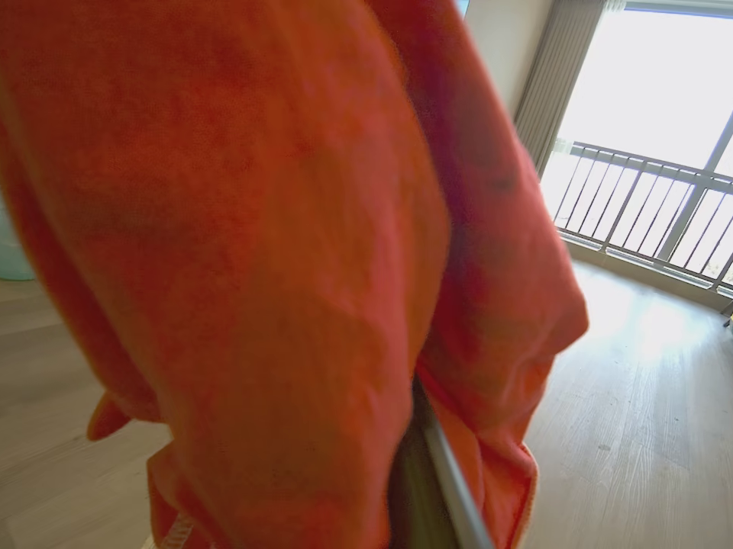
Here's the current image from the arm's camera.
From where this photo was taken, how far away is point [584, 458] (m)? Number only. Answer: 0.958
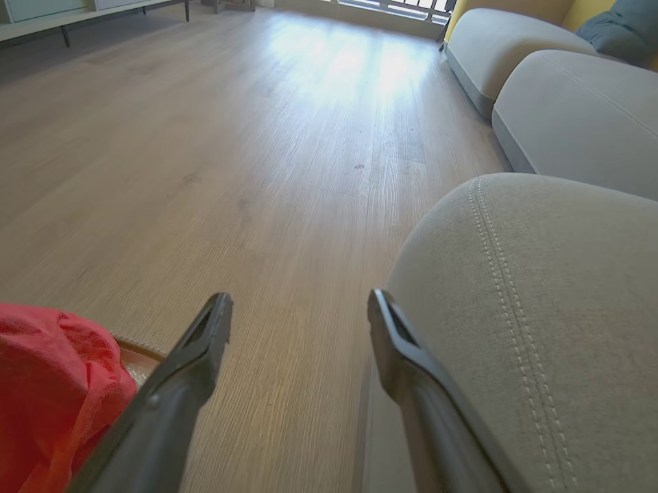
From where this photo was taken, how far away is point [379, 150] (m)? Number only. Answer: 1.156
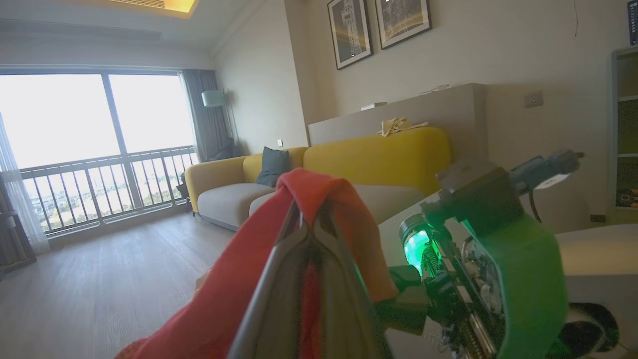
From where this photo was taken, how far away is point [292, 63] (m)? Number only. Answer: 2.494
